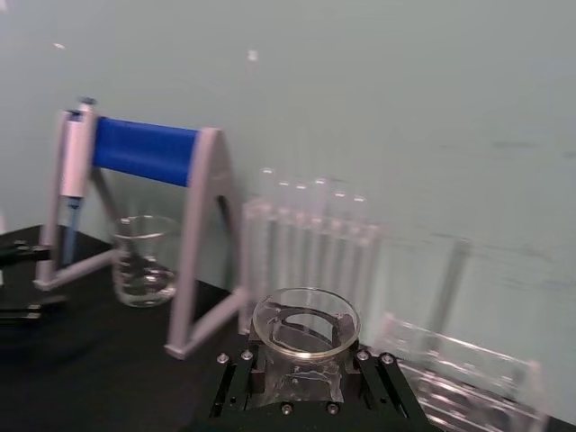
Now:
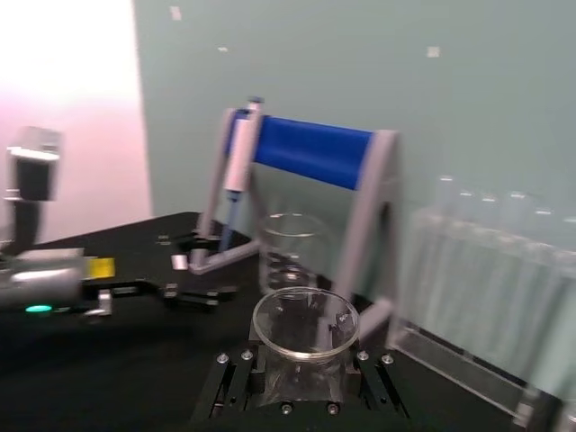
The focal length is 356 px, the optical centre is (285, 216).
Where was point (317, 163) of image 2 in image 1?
[152, 163]
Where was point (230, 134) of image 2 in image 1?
[63, 137]
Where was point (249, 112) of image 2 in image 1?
[80, 114]
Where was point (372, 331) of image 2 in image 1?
[228, 319]
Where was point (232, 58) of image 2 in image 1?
[70, 57]
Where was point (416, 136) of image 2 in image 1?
[248, 133]
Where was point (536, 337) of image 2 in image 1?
[358, 302]
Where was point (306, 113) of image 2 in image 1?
[150, 115]
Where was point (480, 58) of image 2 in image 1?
[288, 63]
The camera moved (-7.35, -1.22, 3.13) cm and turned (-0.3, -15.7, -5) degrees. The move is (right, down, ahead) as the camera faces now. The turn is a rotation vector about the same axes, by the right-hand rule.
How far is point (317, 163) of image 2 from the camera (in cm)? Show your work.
Match in image 1: (152, 163)
Lens distortion: small
Without the rotation = (152, 163) rotated by (0.3, 15.7, 5) degrees = (260, 158)
Parallax in x = 260 - 317 = -57 px
Pixels from centre = 260 - 285 = -25 px
Depth = (focal length × move right - pixels from centre × move ahead) / parallax = (356 × (-7.35) - (-25) × 3.13) / (-57) = (-2616.6 - (-78.25)) / (-57) = -2538.35 / (-57) = 44.5 cm
